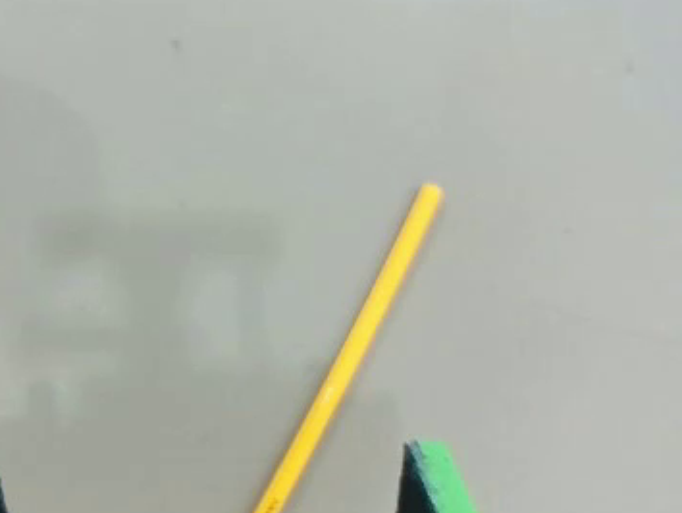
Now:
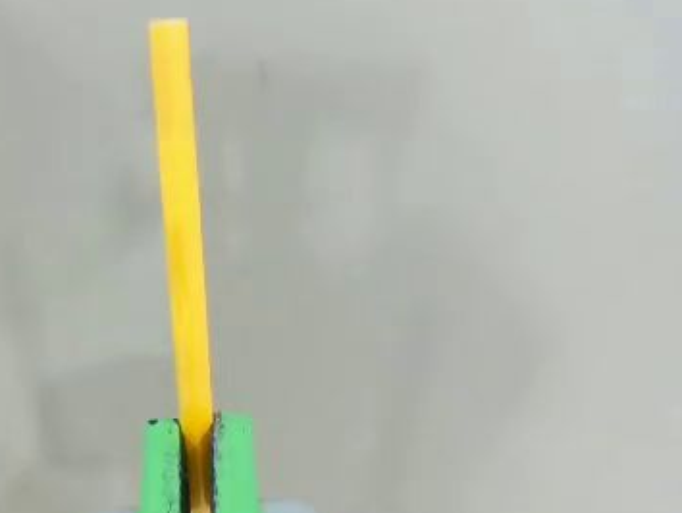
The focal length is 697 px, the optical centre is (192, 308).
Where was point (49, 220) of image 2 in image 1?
[35, 212]
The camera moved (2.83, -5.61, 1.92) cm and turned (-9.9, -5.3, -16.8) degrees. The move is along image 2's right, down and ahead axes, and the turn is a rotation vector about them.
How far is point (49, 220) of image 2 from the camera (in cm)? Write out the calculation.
Match in image 1: (35, 212)
Lens distortion: small
Corrected for the turn = (35, 212) rotated by (9.9, 5.3, 16.8) degrees = (148, 55)
Shift in y = 55 − 220 = -165 px
Pixels from centre = 55 − 308 = -253 px
Depth = (focal length × move down − pixels from centre × move ahead) ÷ shift = (697 × (-5.61) − (-253) × 1.92) ÷ (-165) = (-3910.17 − (-485.76)) ÷ (-165) = -3424.41 ÷ (-165) = 20.8 cm
